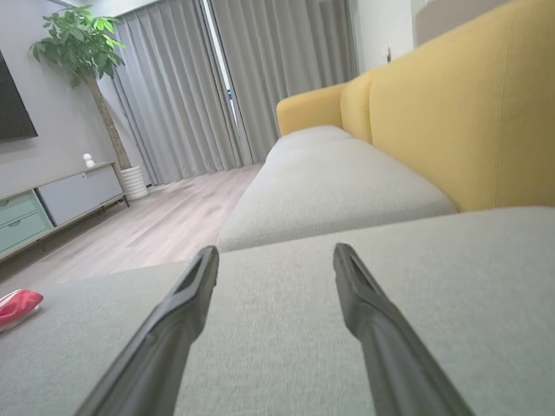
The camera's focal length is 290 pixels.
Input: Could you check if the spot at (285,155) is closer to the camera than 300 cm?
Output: yes
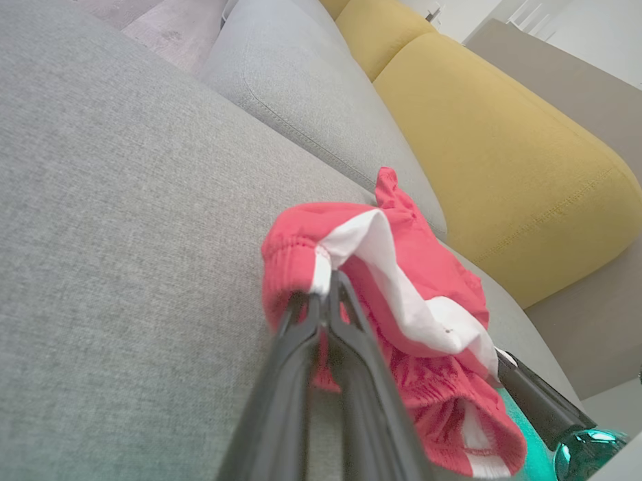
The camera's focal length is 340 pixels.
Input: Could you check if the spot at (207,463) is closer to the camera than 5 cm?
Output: no
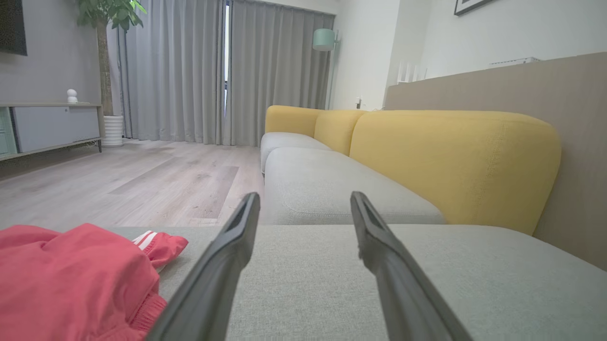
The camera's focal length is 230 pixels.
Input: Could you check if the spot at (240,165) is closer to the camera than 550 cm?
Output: yes
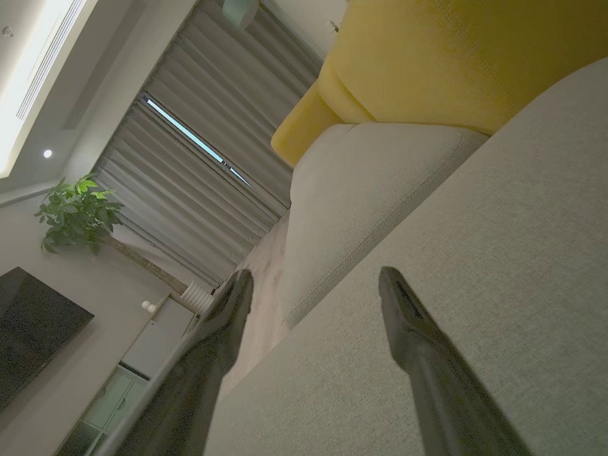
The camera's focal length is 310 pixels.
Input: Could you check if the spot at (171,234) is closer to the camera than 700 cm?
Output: yes
